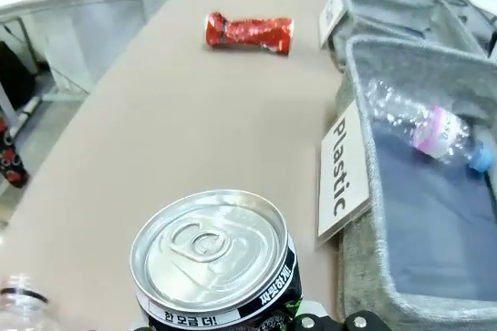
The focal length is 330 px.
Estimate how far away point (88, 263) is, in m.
0.27
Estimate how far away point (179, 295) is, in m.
0.10
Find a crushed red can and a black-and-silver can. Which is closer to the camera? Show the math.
Crushed red can: pixel (270, 34), depth ~ 41.2 cm
Black-and-silver can: pixel (215, 270), depth ~ 10.7 cm
Compare the depths: 10.7 < 41.2
Closer: black-and-silver can
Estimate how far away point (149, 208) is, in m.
0.30
